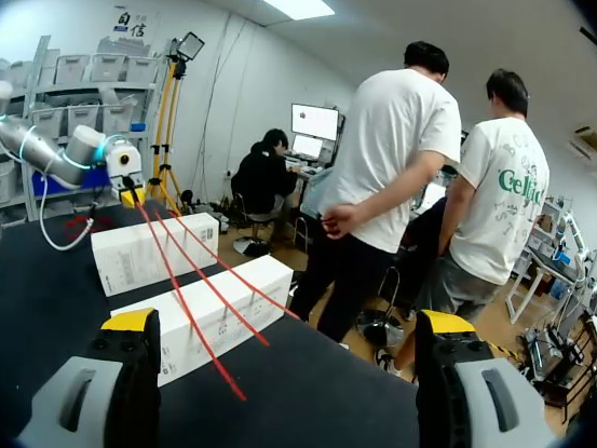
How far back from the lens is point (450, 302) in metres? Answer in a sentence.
The distance between the camera and point (450, 302) comes out to 0.75 m.
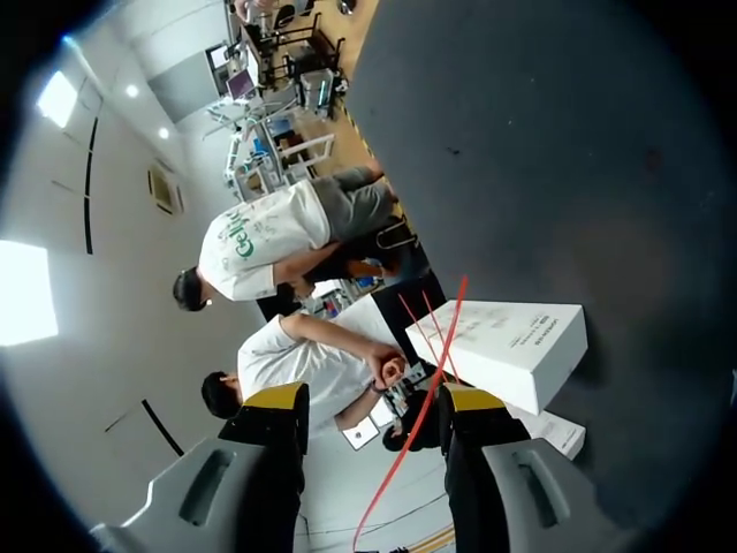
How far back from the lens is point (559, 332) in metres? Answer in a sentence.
The distance between the camera and point (559, 332) comes out to 0.18 m.
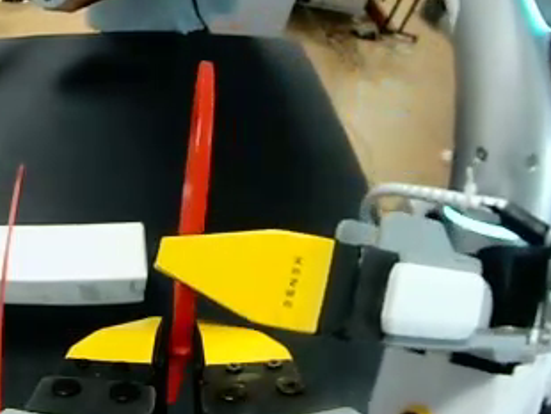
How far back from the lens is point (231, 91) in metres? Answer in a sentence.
The distance between the camera and point (231, 91) comes out to 0.66 m.
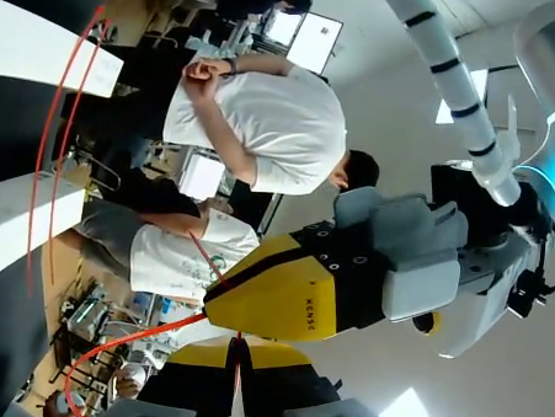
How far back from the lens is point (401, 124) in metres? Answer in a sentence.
The distance between the camera and point (401, 124) comes out to 2.81 m.
